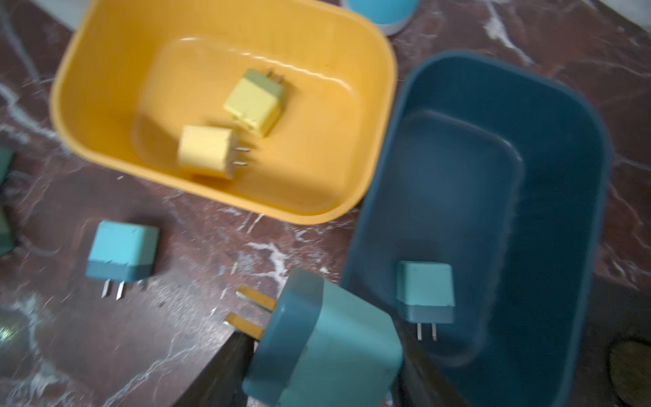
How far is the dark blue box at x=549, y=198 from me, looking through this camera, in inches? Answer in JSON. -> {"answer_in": 7.9}
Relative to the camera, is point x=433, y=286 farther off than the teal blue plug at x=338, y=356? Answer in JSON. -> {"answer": true}
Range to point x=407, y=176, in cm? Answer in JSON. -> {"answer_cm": 22.9}
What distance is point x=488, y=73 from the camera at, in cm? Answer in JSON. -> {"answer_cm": 18.5}
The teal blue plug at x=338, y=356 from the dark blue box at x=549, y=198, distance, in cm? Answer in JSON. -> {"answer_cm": 23.9}
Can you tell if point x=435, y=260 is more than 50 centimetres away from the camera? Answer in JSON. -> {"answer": false}
